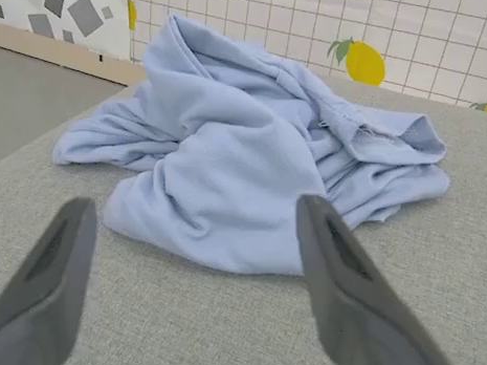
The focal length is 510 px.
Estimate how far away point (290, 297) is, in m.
0.268
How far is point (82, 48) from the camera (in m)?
1.323
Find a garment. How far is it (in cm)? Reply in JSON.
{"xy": [237, 133], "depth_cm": 27.2}
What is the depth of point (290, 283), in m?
0.276
